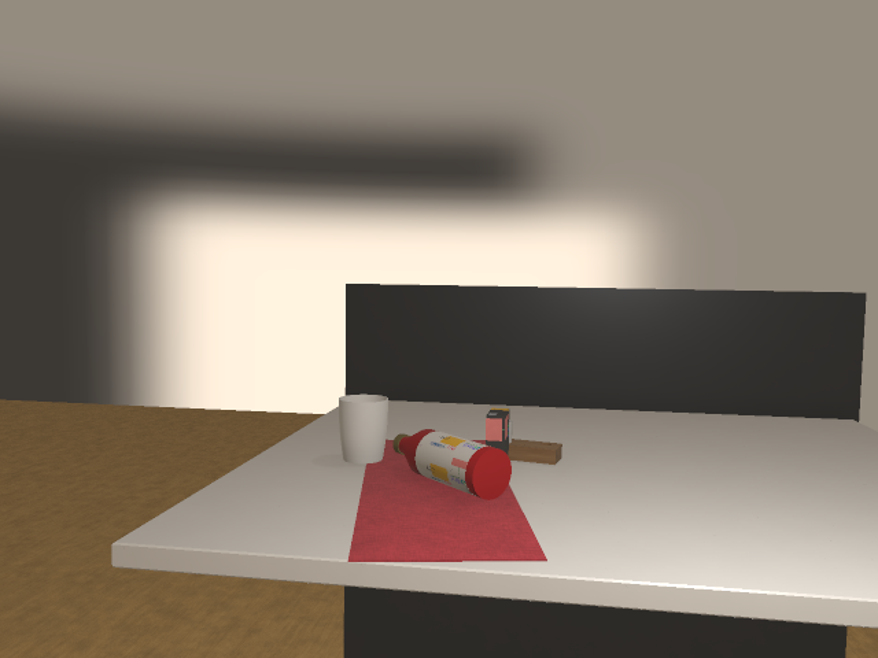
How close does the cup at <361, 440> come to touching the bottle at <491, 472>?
3.0 cm

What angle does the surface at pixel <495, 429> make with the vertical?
0°

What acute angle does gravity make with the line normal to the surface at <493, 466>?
90°

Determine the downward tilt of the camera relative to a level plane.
4°

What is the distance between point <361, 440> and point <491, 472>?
24.9 cm

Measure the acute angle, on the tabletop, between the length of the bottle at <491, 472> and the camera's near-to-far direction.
37°

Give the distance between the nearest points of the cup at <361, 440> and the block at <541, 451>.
17.3 cm

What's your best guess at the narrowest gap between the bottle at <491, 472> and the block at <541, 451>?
11.5 cm

